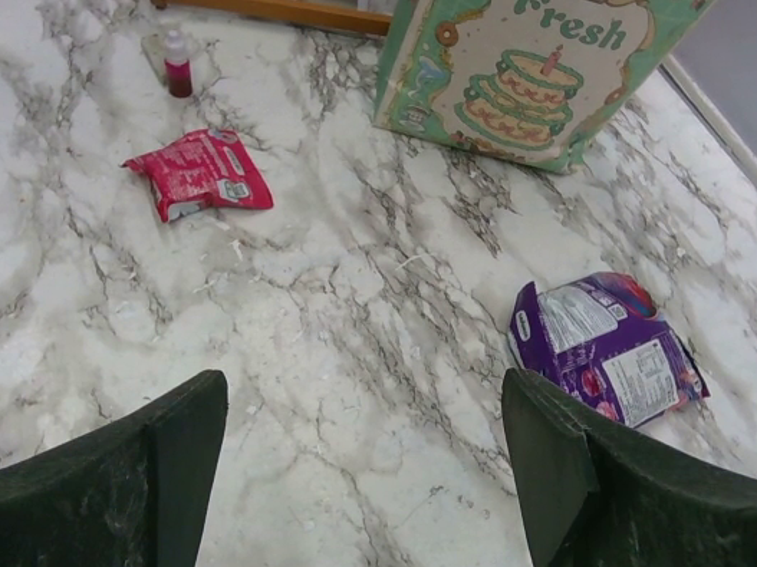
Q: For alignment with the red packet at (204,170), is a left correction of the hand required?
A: yep
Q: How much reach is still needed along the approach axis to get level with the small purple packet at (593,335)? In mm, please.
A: 156 mm
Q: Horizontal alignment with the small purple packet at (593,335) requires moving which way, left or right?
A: right
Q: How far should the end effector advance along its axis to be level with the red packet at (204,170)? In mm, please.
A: 283 mm
